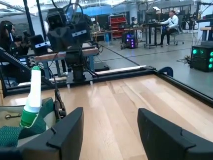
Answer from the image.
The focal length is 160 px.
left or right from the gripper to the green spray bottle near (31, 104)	left
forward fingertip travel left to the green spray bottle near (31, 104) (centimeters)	11
